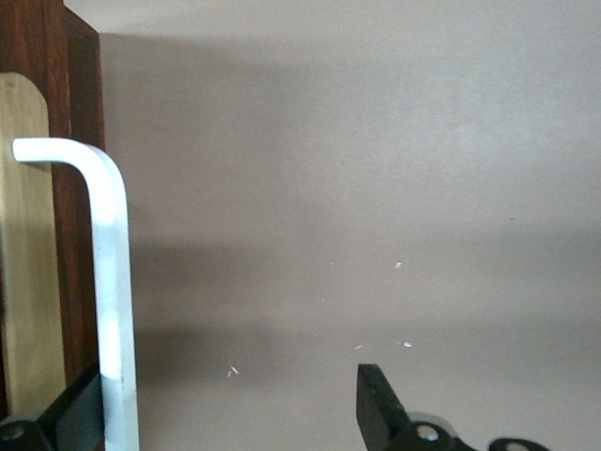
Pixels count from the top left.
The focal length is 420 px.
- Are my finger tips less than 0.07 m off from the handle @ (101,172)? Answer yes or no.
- no
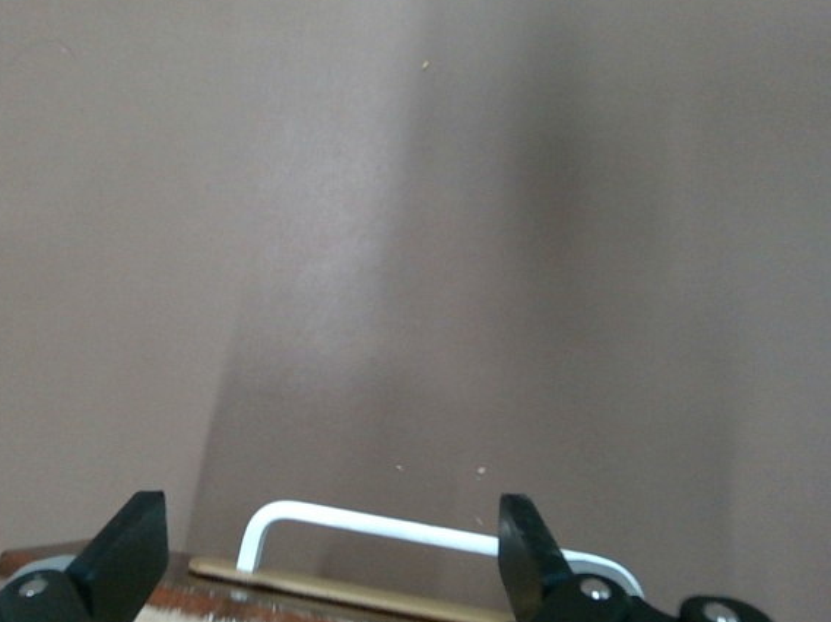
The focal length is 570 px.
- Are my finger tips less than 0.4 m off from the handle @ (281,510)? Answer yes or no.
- yes
